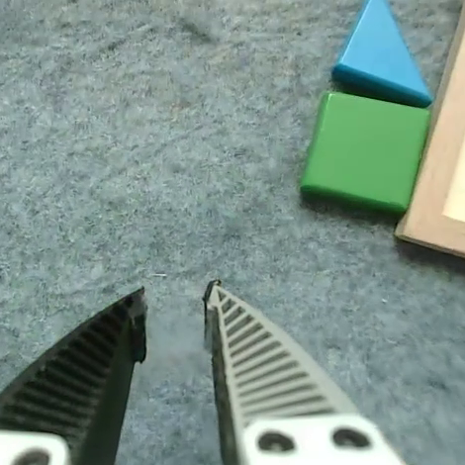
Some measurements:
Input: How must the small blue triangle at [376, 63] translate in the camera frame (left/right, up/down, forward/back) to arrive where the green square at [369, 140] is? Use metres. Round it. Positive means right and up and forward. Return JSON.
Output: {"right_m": 0.00, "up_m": -0.03, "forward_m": 0.00}
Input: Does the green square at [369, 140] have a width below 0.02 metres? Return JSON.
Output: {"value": false}
